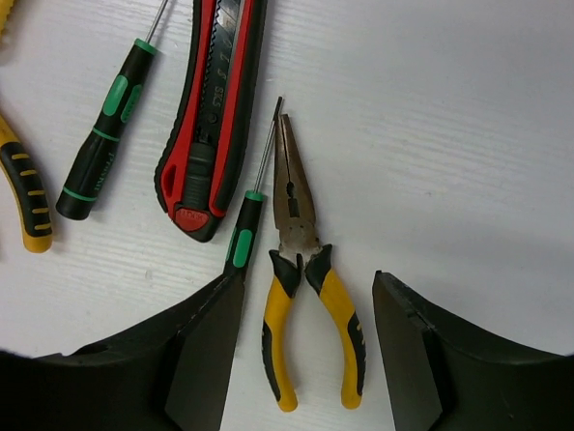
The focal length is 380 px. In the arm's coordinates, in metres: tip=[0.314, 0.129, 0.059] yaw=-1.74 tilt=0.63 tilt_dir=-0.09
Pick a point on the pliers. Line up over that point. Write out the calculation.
Pliers: pixel (301, 252)
Going straight down, the gripper lands at: (313, 245)
Gap right in the picture ≈ -0.006 m
Gap up in the picture ≈ -0.003 m
Picture right, in the arm's axes = (cos(yaw), sin(yaw)) = (cos(-1.74), sin(-1.74)) = (-0.168, -0.986)
Picture up, in the arm's axes = (-sin(yaw), cos(yaw)) = (0.986, -0.168)
Move = gap right × picture right + gap up × picture up = -0.006 × (-0.168, -0.986) + (-0.003) × (0.986, -0.168) = (-0.002, 0.006) m
Target = tip + move = (0.314, 0.129) + (-0.002, 0.006) = (0.312, 0.135) m
Length of the move = √((-0.002)² + 0.006²) = 0.006 m
Lined up before the move (within 0.02 m)? 0.006 < 0.02, so yes
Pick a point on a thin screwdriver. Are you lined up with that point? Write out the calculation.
Thin screwdriver: pixel (95, 158)
Going straight down, the gripper lands at: (313, 245)
Gap right in the picture ≈ -0.109 m
Gap up in the picture ≈ 0.046 m
Picture right, in the arm's axes = (cos(yaw), sin(yaw)) = (cos(-1.74), sin(-1.74)) = (-0.168, -0.986)
Picture up, in the arm's axes = (-sin(yaw), cos(yaw)) = (0.986, -0.168)
Move = gap right × picture right + gap up × picture up = -0.109 × (-0.168, -0.986) + 0.046 × (0.986, -0.168) = (0.064, 0.100) m
Target = tip + move = (0.314, 0.129) + (0.064, 0.100) = (0.378, 0.229) m
Length of the move = √(0.064² + 0.100²) = 0.119 m
Lined up (within 0.02 m)? 0.119 ≥ 0.02, so no
